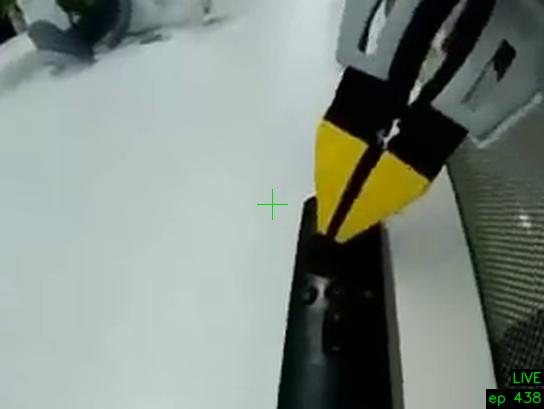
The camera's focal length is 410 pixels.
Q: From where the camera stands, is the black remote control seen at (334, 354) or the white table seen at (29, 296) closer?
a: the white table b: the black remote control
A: b
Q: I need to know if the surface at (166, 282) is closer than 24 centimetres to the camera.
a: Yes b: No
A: a
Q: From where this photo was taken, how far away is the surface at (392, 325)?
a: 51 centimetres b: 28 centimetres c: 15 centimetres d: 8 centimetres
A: c
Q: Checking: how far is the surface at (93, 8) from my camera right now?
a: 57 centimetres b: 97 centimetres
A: a
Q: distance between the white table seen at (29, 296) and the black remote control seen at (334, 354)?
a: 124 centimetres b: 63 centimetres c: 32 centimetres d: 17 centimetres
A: d
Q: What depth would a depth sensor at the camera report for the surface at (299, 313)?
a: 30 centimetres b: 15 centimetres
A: b
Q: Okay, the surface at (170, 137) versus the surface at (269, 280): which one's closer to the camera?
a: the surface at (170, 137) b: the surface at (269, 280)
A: b
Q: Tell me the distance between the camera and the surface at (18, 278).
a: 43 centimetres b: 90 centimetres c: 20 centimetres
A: c
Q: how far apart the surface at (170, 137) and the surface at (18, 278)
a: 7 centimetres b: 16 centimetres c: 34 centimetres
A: b
